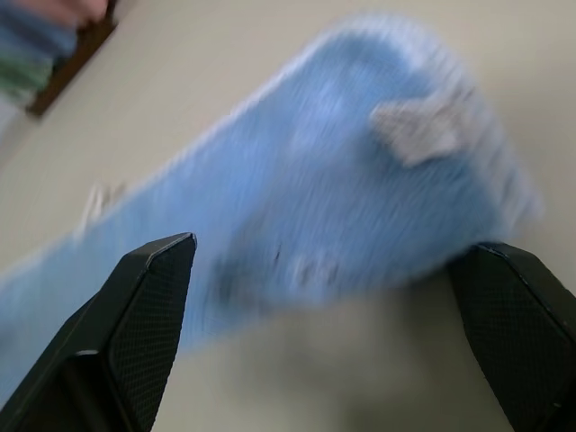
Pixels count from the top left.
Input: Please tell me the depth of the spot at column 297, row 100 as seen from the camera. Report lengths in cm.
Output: about 11.9 cm
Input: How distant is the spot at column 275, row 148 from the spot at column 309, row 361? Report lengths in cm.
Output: about 6.7 cm
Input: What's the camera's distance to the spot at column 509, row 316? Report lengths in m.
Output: about 0.070 m
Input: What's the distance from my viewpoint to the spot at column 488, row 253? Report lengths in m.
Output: about 0.074 m
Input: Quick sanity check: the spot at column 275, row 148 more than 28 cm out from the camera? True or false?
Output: false
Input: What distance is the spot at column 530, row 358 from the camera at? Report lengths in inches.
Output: about 2.6 in
